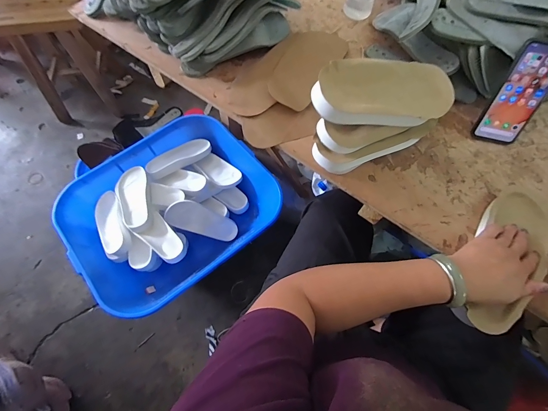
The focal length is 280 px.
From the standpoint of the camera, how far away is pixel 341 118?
381 millimetres

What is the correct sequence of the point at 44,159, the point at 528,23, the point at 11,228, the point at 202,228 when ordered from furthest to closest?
the point at 44,159 → the point at 11,228 → the point at 202,228 → the point at 528,23

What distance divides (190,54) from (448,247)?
1.866 ft

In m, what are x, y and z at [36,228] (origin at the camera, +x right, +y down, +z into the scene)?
(-1.002, 0.097, 1.191)

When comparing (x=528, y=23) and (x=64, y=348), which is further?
(x=64, y=348)

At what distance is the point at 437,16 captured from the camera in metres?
0.506

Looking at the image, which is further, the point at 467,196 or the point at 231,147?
the point at 231,147

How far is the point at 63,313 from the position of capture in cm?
106.3

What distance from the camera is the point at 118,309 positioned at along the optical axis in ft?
2.492

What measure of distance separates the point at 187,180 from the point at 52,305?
2.346 feet

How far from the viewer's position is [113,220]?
0.930 meters

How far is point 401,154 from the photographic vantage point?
52.0cm

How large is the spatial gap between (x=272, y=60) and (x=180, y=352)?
1.011 meters

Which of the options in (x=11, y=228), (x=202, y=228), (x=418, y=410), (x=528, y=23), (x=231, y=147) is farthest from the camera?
(x=11, y=228)

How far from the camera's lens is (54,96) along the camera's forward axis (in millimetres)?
1262

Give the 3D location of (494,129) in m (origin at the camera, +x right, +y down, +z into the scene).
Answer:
(0.407, -0.140, 0.521)

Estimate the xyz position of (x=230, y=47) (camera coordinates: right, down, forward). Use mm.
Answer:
(-85, -309, 554)

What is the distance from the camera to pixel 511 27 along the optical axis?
0.466 metres

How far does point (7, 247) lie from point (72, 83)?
856mm

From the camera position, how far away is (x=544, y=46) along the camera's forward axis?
1.446ft

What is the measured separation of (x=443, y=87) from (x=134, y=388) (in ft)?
3.871

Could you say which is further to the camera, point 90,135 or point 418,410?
point 90,135

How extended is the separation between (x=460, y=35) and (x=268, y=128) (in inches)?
15.01
